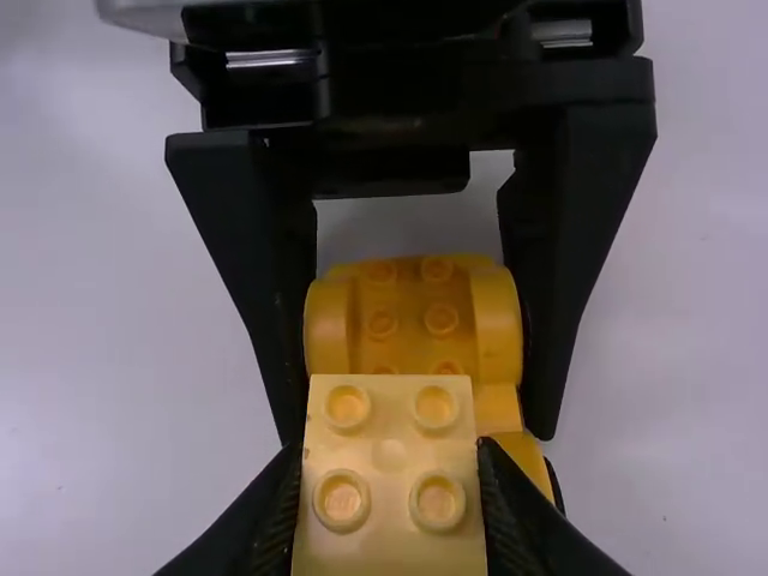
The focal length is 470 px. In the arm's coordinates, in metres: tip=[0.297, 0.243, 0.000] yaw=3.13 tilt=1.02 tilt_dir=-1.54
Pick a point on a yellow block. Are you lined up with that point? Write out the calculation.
Yellow block: at (390, 486)
Where the gripper would land if lowered straight down: (388, 466)
Gap right in the image ~ 0.001 m
Gap up in the image ~ -0.006 m
Image right, in the arm's axes = (cos(yaw), sin(yaw)) = (cos(3.13), sin(3.13)) = (-1.000, 0.012)
Image up, in the arm's axes = (-sin(yaw), cos(yaw)) = (-0.012, -1.000)
Move = gap right * image right + gap up * image up = 0.001 * (-1.000, 0.012) + (-0.006) * (-0.012, -1.000) = (-0.001, 0.006) m
New position = tip + move = (0.297, 0.243) + (-0.001, 0.006) = (0.296, 0.249) m
Distance to move = sqrt((-0.001)**2 + 0.006**2) = 0.006 m
Lined up (within 0.02 m)? 0.006 < 0.02, so yes
